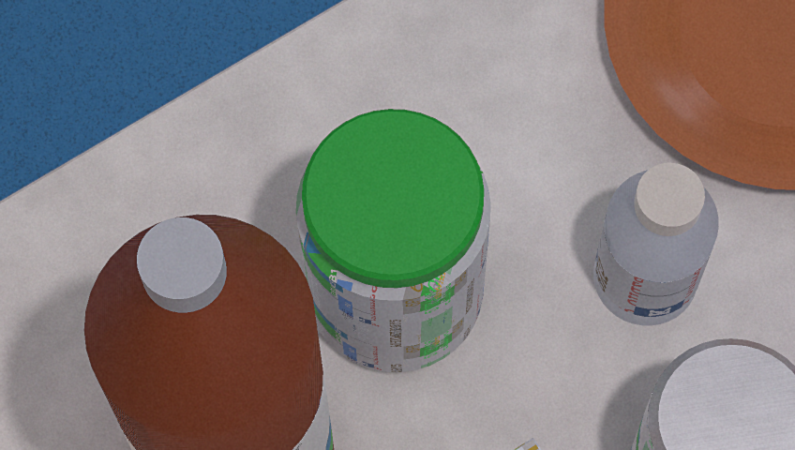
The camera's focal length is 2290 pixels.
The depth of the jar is 976mm.
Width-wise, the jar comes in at 82mm.
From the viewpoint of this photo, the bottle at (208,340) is 822mm away.
